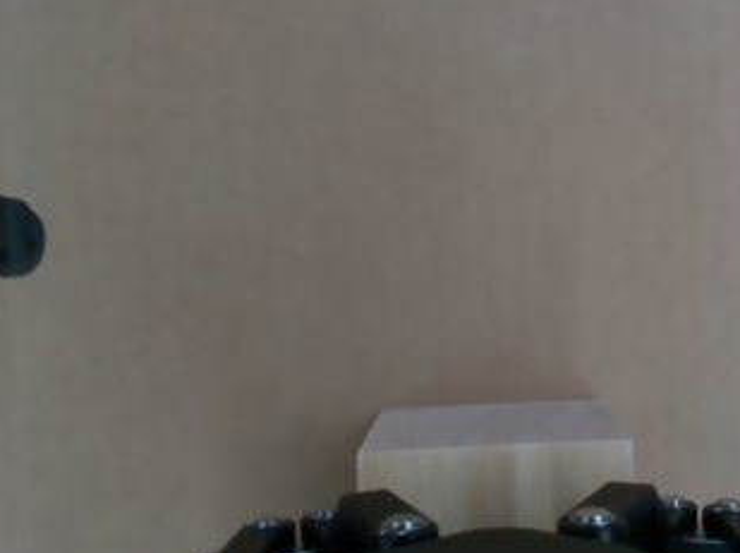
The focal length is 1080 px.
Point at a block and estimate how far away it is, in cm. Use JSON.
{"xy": [492, 465], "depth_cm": 20.8}
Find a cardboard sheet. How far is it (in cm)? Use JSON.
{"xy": [377, 44], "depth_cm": 29.4}
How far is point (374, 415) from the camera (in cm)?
29.2
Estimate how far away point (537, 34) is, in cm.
29.4
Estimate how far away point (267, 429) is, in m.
0.29
